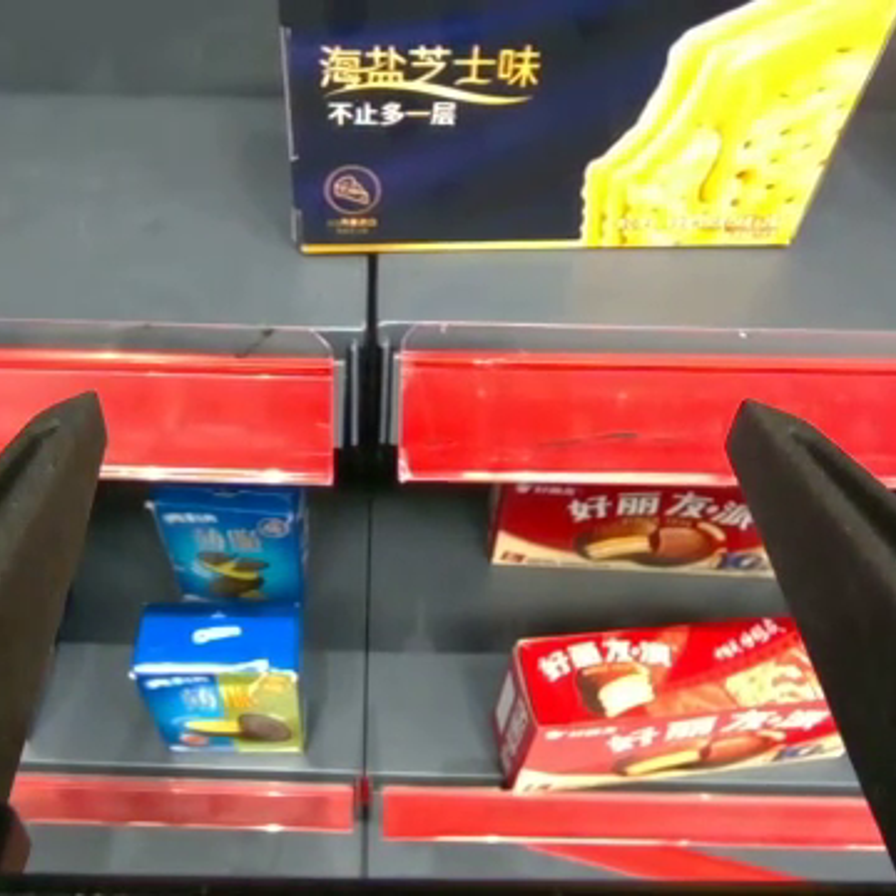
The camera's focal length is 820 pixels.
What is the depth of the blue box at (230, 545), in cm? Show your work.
Actual span ~ 10.4 cm
Endpoints: (165, 545), (304, 545)
Span in the image = 304 - 165 = 139 px
Distance from the camera = focal length * actual span / span in the image = 820 * 10.4 / 139 = 61.4 cm
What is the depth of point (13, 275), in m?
0.258
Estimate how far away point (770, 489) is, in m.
0.114
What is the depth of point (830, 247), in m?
0.269
